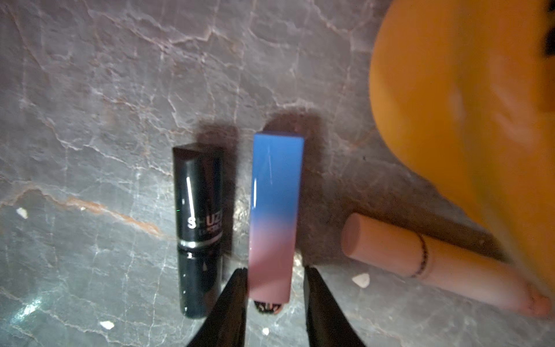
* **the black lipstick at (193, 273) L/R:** left
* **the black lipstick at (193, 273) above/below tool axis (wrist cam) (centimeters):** 1.0 up
